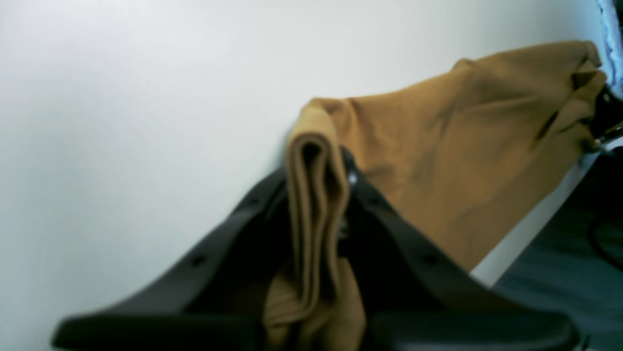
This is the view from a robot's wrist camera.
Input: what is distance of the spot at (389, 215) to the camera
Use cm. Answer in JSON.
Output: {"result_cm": 8.6}
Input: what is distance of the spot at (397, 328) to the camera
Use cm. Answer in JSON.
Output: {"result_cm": 4.0}
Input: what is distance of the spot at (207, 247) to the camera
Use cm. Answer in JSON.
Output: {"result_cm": 7.2}
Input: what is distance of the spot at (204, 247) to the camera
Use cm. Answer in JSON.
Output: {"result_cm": 7.2}
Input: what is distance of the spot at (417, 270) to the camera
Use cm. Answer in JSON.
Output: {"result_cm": 6.4}
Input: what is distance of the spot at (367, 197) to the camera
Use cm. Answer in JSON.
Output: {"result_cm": 9.6}
